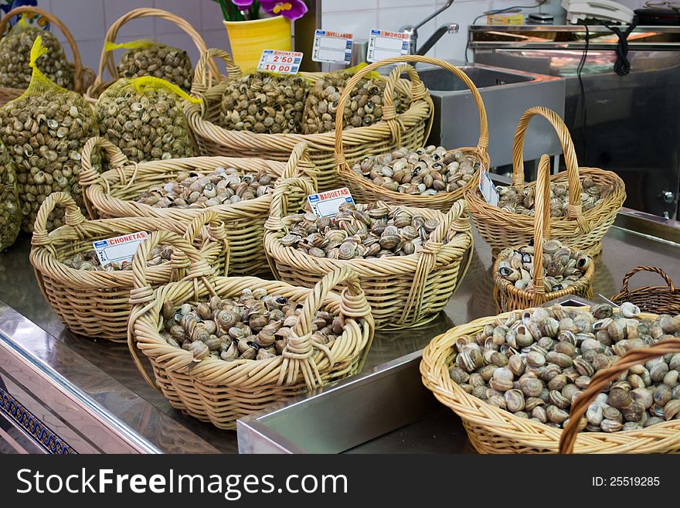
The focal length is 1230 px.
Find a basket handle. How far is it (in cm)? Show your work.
Position in the image: (147, 292)
Edge pixels: (132, 359), (178, 235)
Span in pixels = sqrt((178 - 132)^2 + (359 - 235)^2) = 132 px
True span ≈ 18.8 cm
Distance = focal length * true span / span in pixels = 1230 * 18.8 / 132 = 175.2 cm
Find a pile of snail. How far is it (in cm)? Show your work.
Position in the image: (243, 325)
Edge pixels: (164, 327), (341, 324)
Span in pixels = sqrt((341 - 164)^2 + (327 - 324)^2) = 177 px
True span ≈ 25.1 cm
Distance = focal length * true span / span in pixels = 1230 * 25.1 / 177 = 174.4 cm
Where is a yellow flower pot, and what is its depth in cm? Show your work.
Position in the image: (257, 39)
Edge pixels: (231, 48), (290, 28)
Span in pixels = sqrt((290 - 231)^2 + (48 - 28)^2) = 62 px
True span ≈ 13.8 cm
Distance = focal length * true span / span in pixels = 1230 * 13.8 / 62 = 273.8 cm
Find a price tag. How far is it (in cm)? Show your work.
Position in the image: (118, 247)
Edge pixels: (96, 256), (147, 236)
Span in pixels = sqrt((147 - 96)^2 + (256 - 236)^2) = 55 px
True span ≈ 8.8 cm
Distance = focal length * true span / span in pixels = 1230 * 8.8 / 55 = 196.8 cm
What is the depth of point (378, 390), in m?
1.71
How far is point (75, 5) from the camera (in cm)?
332.1
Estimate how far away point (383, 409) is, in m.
1.73
